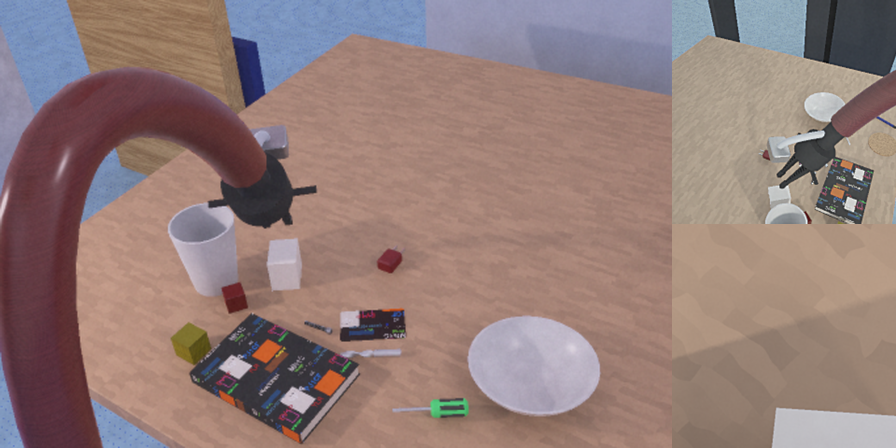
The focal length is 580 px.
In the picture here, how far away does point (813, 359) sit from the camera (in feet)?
0.722

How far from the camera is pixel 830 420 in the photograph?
16.4 cm

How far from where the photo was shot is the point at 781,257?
233 millimetres

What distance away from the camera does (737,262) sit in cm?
23.5

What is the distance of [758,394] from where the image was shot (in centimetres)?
21.9

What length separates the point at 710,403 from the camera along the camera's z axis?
220mm

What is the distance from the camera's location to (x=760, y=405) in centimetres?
21.8
